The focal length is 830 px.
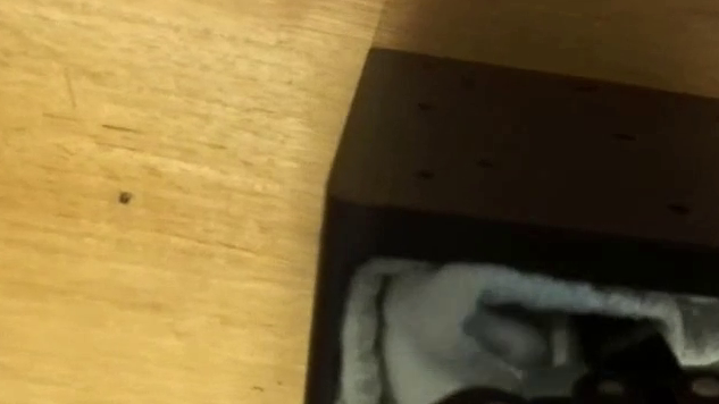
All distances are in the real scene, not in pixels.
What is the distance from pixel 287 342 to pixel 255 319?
0.049 feet

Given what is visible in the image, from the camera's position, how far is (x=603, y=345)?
0.14 metres

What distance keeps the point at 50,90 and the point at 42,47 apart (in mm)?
14

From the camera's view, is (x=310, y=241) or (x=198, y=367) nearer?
(x=310, y=241)

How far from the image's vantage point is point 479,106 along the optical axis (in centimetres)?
21.9

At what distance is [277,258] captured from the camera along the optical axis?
29.9cm

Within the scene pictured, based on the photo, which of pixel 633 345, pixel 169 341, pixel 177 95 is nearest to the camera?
pixel 633 345

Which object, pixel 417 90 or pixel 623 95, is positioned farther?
pixel 623 95

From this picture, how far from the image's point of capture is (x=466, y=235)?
0.477 feet

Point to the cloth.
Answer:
[435,312]

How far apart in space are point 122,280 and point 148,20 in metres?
0.09

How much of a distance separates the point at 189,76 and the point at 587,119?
0.428 feet

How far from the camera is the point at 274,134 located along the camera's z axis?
0.930 feet

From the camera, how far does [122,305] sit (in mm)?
311

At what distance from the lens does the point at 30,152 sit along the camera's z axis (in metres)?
0.29

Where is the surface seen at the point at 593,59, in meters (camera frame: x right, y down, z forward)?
(0.076, -0.046, 0.266)

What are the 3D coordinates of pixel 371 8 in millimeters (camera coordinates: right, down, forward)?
(4, -61, 266)

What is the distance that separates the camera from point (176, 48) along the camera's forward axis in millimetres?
276
